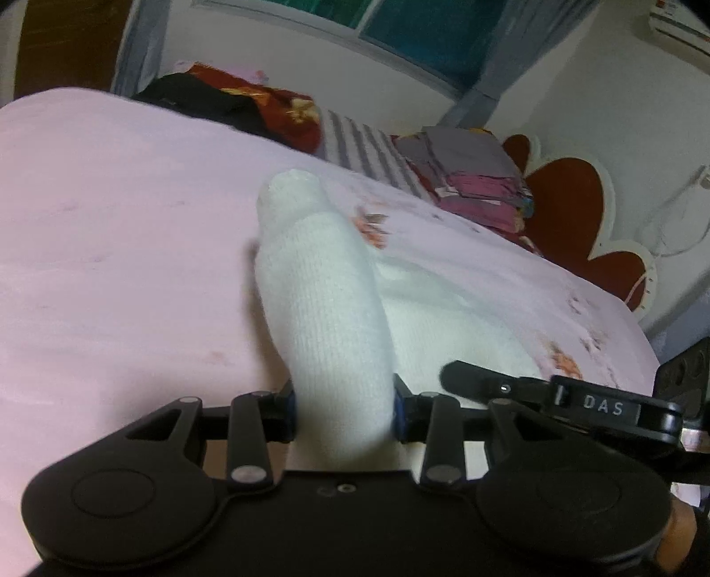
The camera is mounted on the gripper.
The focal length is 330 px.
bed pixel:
111,222
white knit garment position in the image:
320,284
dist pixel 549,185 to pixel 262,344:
70.5 inches
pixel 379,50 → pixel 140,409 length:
74.2 inches
